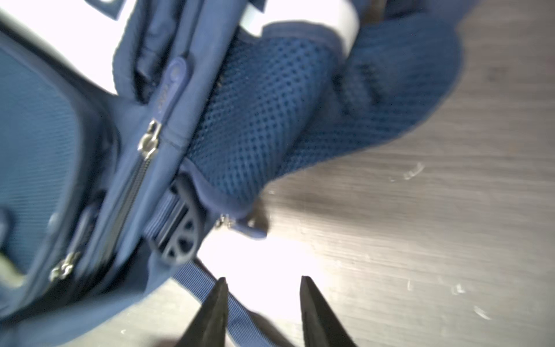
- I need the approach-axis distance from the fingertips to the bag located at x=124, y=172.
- 30 millimeters
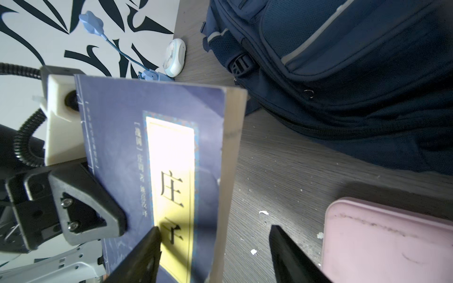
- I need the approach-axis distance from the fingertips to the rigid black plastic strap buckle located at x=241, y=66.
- 214 millimeters
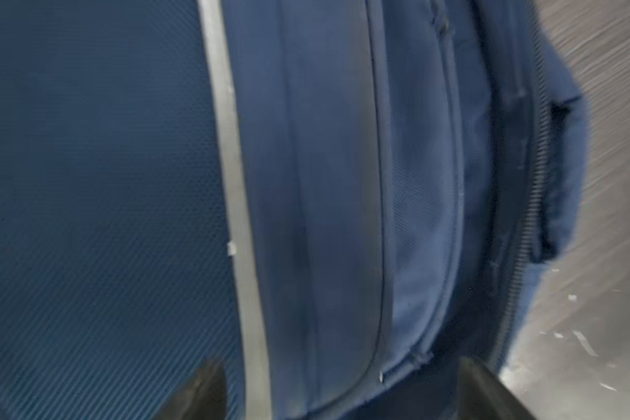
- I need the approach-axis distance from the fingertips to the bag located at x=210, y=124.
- 61 millimeters
